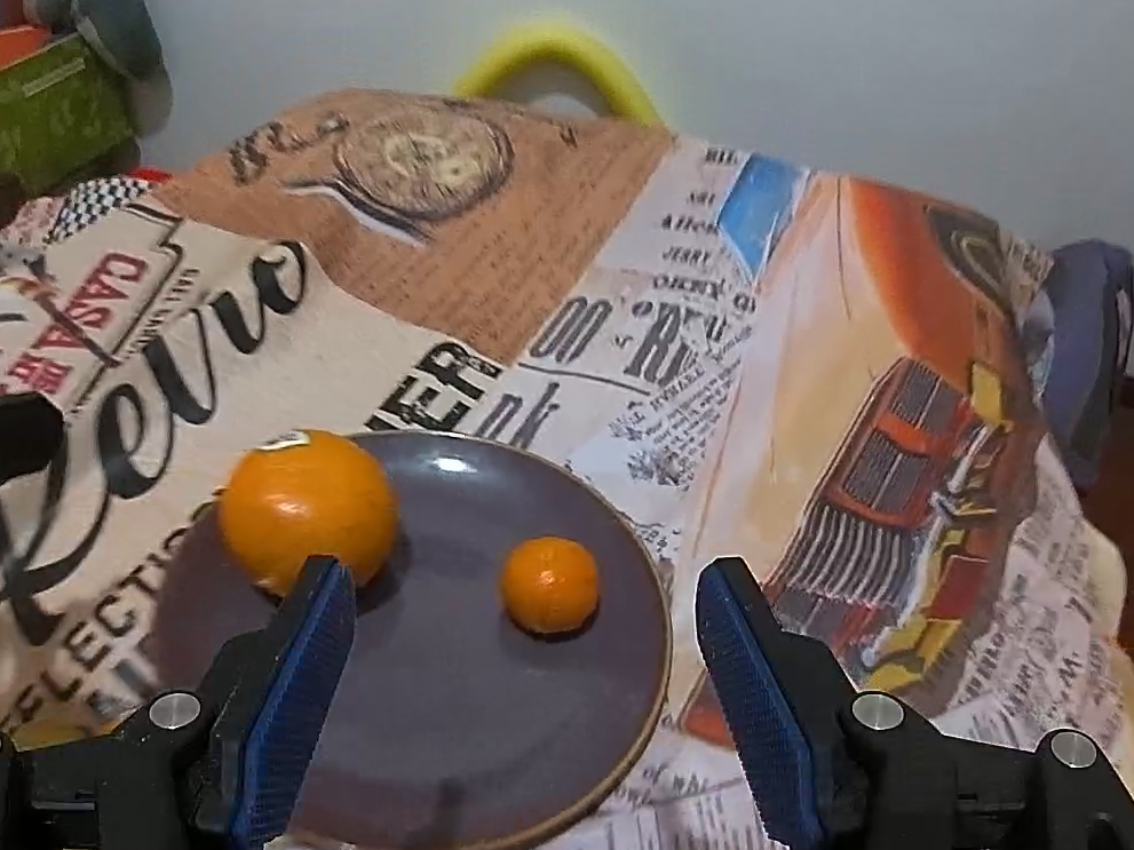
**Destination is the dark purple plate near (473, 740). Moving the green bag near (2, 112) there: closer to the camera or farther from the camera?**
closer

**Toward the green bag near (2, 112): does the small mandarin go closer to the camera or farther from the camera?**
farther

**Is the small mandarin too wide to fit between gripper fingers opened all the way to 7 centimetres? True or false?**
false

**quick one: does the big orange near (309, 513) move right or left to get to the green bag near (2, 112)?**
left

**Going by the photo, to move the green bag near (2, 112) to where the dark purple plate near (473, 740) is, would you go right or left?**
right

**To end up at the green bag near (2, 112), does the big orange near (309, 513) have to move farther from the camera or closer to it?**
farther

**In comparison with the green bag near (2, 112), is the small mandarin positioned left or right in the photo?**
right

